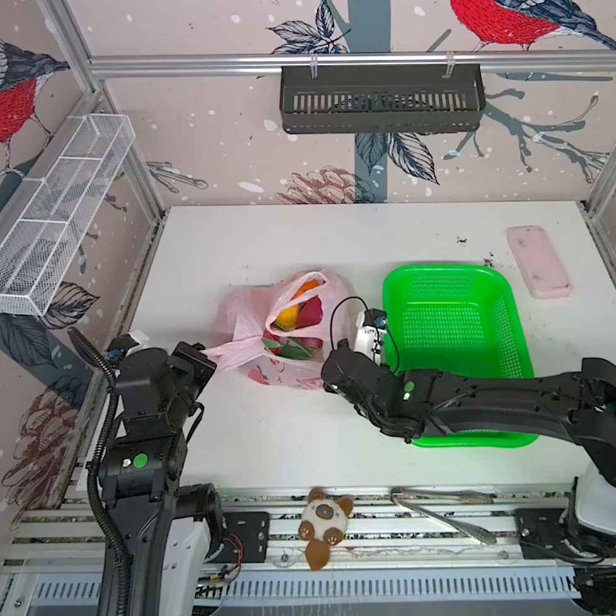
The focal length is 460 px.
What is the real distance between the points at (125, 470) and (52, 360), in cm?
47.1
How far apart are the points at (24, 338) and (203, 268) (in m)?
0.40
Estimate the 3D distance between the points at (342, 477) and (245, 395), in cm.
23.7
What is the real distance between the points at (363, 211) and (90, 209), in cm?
68.0
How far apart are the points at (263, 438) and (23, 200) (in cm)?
59.2
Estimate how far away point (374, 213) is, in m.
1.27
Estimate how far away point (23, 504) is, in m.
0.77
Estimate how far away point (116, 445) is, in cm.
53.9
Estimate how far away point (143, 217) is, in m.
1.27
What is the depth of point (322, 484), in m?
0.81
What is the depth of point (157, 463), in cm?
51.6
